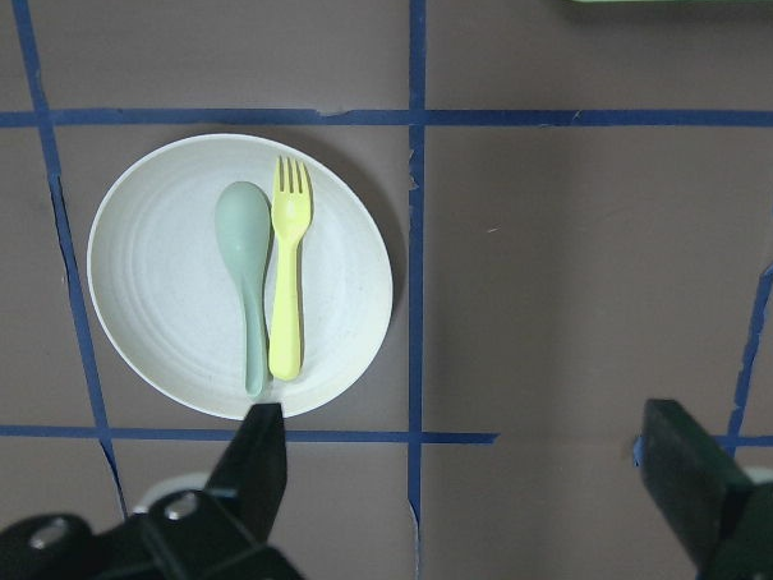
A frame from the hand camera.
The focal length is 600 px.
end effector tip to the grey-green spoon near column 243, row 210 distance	277 millimeters
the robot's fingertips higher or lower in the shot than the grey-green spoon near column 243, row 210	lower
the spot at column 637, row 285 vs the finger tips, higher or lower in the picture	higher
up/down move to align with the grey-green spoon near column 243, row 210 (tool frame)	up by 29 millimeters
